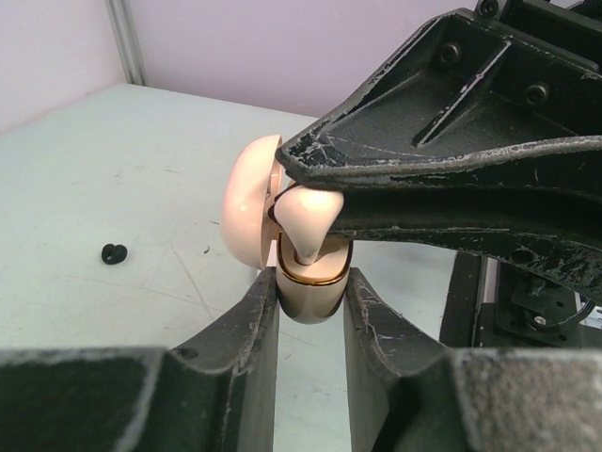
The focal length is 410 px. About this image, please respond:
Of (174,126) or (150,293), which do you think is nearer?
(150,293)

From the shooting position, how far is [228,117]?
705mm

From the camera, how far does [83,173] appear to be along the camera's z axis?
566mm

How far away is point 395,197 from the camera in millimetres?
114

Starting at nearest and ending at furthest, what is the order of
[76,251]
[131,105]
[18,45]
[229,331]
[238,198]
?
[229,331], [238,198], [76,251], [18,45], [131,105]

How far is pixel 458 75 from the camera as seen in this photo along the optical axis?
129mm

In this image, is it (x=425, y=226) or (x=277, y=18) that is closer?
(x=425, y=226)

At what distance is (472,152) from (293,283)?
0.06 meters

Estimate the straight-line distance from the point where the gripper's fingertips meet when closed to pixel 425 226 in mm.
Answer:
49

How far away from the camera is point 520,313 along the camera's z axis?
352mm

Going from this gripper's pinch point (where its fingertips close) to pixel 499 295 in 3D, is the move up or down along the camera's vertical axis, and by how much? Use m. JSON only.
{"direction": "down", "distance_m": 0.047}

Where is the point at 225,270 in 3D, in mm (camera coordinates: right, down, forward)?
(-76, 46, 417)

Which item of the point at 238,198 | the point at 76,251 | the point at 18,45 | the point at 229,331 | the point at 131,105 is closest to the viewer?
the point at 229,331

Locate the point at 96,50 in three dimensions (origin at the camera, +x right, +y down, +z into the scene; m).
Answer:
(-0.382, -0.329, 0.774)

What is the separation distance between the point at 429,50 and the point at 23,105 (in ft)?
2.49

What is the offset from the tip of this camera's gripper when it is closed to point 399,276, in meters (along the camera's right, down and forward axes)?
(0.095, 0.033, 0.259)

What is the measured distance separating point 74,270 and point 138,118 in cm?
36.8

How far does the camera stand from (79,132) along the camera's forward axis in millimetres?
660

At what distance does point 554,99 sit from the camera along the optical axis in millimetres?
115

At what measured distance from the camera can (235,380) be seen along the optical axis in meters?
0.06

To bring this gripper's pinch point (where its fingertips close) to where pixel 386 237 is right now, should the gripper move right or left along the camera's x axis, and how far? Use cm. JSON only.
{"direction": "right", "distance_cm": 1.9}

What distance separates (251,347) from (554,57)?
113mm

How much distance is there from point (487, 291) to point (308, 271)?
0.33 m

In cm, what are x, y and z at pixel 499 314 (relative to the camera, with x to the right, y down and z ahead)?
(17.8, 7.9, 35.3)

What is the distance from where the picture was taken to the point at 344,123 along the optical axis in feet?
0.36

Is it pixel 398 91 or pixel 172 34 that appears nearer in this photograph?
pixel 398 91

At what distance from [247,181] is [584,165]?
89 mm
